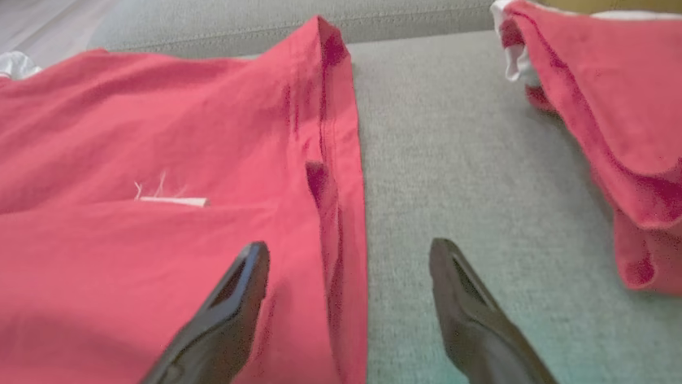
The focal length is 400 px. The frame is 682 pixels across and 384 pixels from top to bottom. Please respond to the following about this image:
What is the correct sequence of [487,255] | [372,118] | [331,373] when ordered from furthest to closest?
[372,118]
[487,255]
[331,373]

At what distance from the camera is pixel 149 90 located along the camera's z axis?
0.246m

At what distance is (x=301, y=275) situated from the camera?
0.385 ft

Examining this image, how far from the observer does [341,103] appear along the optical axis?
210 millimetres

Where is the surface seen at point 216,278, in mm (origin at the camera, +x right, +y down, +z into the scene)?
(-41, 29, 130)

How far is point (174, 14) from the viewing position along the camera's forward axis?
46.5 centimetres

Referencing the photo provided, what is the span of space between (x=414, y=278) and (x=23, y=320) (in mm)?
126

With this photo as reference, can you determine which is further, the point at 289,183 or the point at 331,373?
the point at 289,183

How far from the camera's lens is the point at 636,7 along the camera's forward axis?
0.372 meters

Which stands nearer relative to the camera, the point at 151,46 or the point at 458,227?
the point at 458,227

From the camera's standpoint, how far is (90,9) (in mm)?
1775

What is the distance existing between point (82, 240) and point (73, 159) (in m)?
0.065

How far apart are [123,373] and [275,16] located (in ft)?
1.328

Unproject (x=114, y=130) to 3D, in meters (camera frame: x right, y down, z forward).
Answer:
(-0.114, -0.031, 0.203)

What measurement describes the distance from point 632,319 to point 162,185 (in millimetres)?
182

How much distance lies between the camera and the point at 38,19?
1774 mm

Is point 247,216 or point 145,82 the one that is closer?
point 247,216

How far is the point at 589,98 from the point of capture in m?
0.136

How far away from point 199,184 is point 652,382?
173 millimetres

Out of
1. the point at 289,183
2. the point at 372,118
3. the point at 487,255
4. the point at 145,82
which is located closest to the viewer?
the point at 487,255

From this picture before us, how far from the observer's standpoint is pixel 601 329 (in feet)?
0.376

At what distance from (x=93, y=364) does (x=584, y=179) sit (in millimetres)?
186

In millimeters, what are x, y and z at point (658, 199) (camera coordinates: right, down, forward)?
(89, 2, 110)
